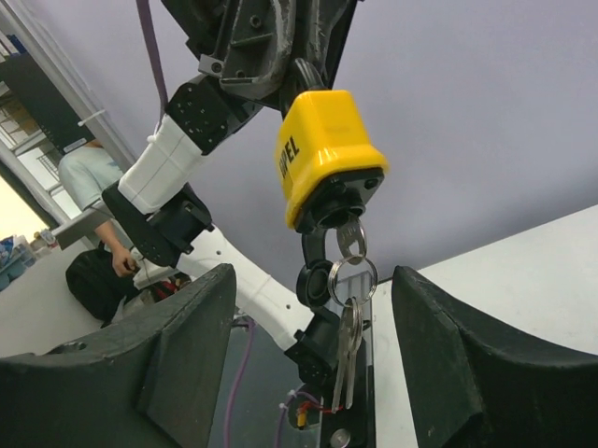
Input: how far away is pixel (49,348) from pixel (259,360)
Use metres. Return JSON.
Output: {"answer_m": 2.130}
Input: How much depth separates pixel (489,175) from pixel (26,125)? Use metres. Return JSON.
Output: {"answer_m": 1.922}
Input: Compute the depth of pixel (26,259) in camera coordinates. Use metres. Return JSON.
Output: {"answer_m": 2.541}
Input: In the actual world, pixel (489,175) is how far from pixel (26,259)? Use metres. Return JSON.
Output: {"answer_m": 2.722}
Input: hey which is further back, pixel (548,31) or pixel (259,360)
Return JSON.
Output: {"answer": "pixel (259,360)"}
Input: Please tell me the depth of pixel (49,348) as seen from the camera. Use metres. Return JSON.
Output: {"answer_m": 2.403}
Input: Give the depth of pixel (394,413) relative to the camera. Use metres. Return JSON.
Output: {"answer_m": 0.557}
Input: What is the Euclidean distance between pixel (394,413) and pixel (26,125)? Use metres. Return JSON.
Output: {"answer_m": 2.932}
